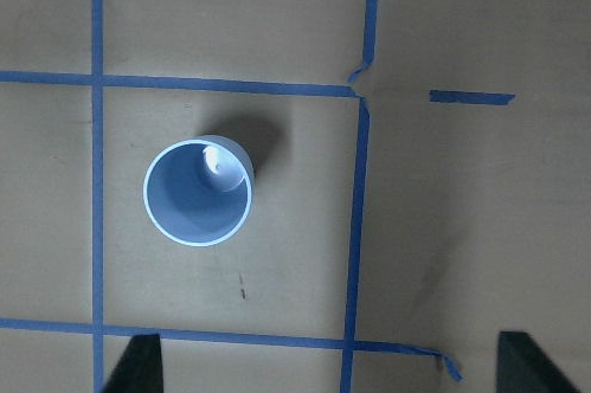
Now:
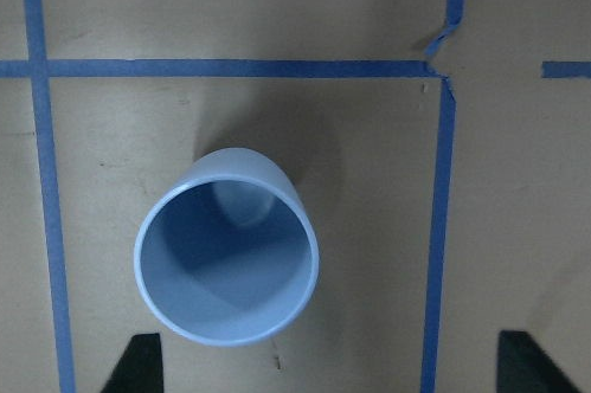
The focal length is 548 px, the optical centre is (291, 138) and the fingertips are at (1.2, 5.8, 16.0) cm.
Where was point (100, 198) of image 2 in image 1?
[129, 167]
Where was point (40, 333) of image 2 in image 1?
[83, 259]
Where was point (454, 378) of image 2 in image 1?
[370, 317]
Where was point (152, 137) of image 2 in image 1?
[165, 129]
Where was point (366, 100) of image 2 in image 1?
[309, 110]
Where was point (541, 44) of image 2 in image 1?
[429, 78]
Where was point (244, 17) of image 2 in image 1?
[229, 52]
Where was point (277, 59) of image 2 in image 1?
[250, 81]
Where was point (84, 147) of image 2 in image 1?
[121, 133]
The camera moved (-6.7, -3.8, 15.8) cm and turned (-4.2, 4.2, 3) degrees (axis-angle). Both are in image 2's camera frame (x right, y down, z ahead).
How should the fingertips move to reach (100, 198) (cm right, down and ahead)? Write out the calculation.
In image 1: (129, 167)
Lens distortion: small
Corrected for the turn = (129, 167) rotated by (4.2, -4.2, -3) degrees = (85, 137)
Disparity in y = 137 - 198 = -61 px
Pixels from centre = 137 - 138 = -1 px
Depth = (focal length * move down - pixels from centre * move ahead) / disparity = (548 * (-3.8) - (-1) * 15.8) / (-61) = (-2082.4 - (-15.8)) / (-61) = -2066.6 / (-61) = 33.9 cm
Right of the camera = (x - centre x) * depth / focal length = (100 - 291) * 33.9 / 548 = -11.8 cm
Down from the camera = (y - centre y) * depth / focal length = (198 - 138) * 33.9 / 548 = 3.7 cm
From the fingertips = (right, down, depth) - fingertips = (-11.8, 3.7, 33.9) - (1.2, 5.8, 16.0) = (-13.0, -2.1, 17.9) cm
Between the fingers? no
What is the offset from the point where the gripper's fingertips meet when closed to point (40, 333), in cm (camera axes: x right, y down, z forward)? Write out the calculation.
In image 1: (83, 259)
Lens distortion: small
Corrected for the turn = (83, 259) rotated by (4.2, -4.2, -3) degrees = (45, 232)
Disparity in y = 232 - 333 = -101 px
Pixels from centre = 232 - 138 = 94 px
Depth = (focal length * move down - pixels from centre * move ahead) / disparity = (548 * (-3.8) - 94 * 15.8) / (-101) = (-2082.4 - 1485.2) / (-101) = -3567.6 / (-101) = 35.3 cm
Right of the camera = (x - centre x) * depth / focal length = (40 - 291) * 35.3 / 548 = -16.2 cm
Down from the camera = (y - centre y) * depth / focal length = (333 - 138) * 35.3 / 548 = 12.6 cm
From the fingertips = (right, down, depth) - fingertips = (-16.2, 12.6, 35.3) - (1.2, 5.8, 16.0) = (-17.4, 6.8, 19.3) cm
Between the fingers? no
